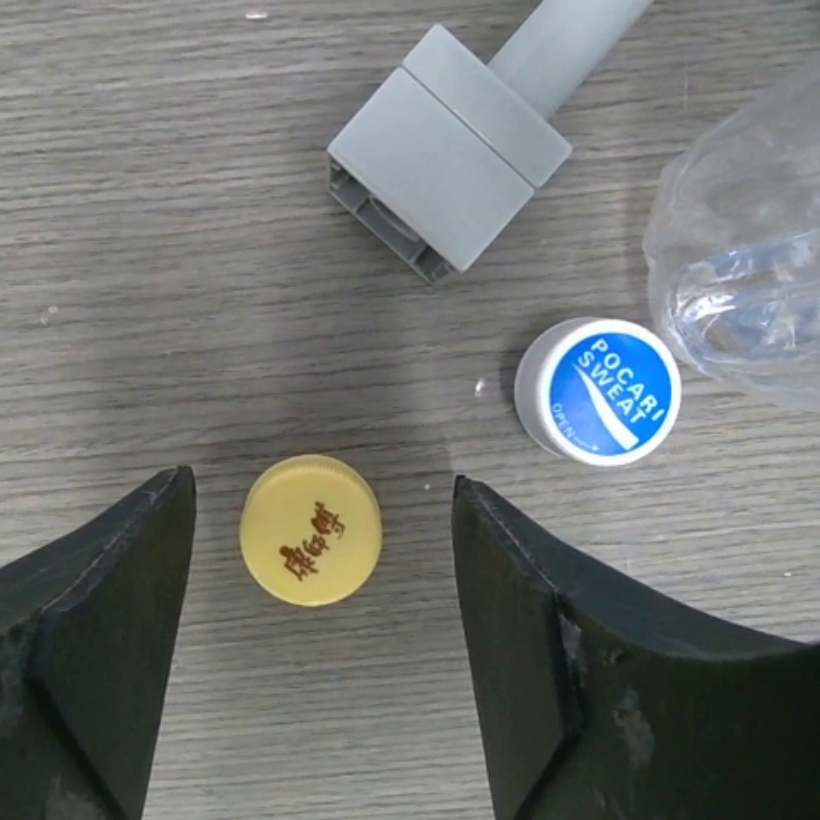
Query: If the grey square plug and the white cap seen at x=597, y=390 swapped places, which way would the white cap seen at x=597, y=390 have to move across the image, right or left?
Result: left
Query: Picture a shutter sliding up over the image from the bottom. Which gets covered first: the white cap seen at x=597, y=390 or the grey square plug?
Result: the white cap
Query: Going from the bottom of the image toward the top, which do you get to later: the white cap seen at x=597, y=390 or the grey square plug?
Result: the grey square plug
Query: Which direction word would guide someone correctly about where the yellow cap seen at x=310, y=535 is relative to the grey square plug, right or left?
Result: left
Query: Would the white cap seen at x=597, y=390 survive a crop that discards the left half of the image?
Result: yes
